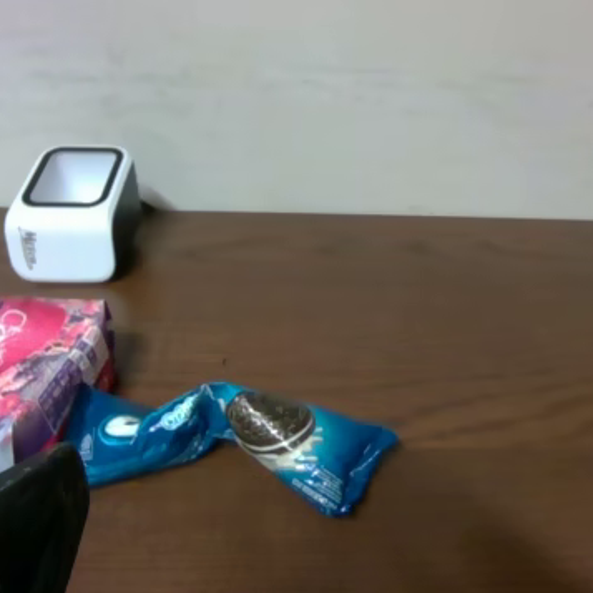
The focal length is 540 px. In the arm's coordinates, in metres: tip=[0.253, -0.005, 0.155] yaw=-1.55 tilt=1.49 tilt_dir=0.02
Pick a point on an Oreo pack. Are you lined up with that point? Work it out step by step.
Oreo pack: at (259, 436)
Going straight down, the gripper lands: below the image
Gap right in the image ≈ -0.046 m
Gap up in the image ≈ 0.137 m
Image right, in the arm's axes = (cos(yaw), sin(yaw)) = (cos(-1.55), sin(-1.55)) = (0.021, -1.000)
Image up, in the arm's axes = (-sin(yaw), cos(yaw)) = (1.000, 0.021)
Move = gap right × image right + gap up × image up = -0.046 × (0.021, -1.000) + 0.137 × (1.000, 0.021) = (0.136, 0.049) m
New position = tip + move = (0.253, -0.005) + (0.136, 0.049) = (0.389, 0.044) m
Length of the move = √(0.136² + 0.049²) = 0.145 m
Lined up (within 0.02 m)? 0.145 ≥ 0.02, so no
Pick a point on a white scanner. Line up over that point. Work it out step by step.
White scanner: at (73, 211)
Going straight down, the gripper lands: below the image
Gap right in the image ≈ -0.228 m
Gap up in the image ≈ 0.345 m
Image right, in the arm's axes = (cos(yaw), sin(yaw)) = (cos(-1.55), sin(-1.55)) = (0.021, -1.000)
Image up, in the arm's axes = (-sin(yaw), cos(yaw)) = (1.000, 0.021)
Move = gap right × image right + gap up × image up = -0.228 × (0.021, -1.000) + 0.345 × (1.000, 0.021) = (0.340, 0.235) m
New position = tip + move = (0.253, -0.005) + (0.340, 0.235) = (0.593, 0.230) m
Length of the move = √(0.340² + 0.235²) = 0.413 m
Lined up already (within 0.02 m)? 0.413 ≥ 0.02, so no
